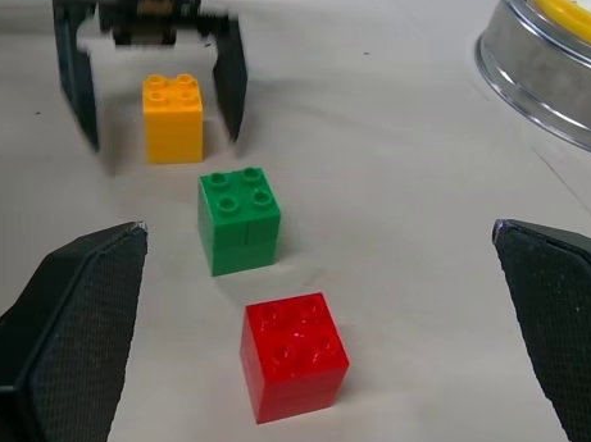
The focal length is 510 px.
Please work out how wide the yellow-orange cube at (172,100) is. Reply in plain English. Approximately 2.9 cm.
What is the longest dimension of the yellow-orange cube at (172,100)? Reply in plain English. Around 4.4 cm, longest side.
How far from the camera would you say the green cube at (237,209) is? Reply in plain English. About 21.5 cm from the camera.
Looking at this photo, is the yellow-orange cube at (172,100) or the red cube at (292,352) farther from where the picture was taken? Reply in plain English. It's the yellow-orange cube.
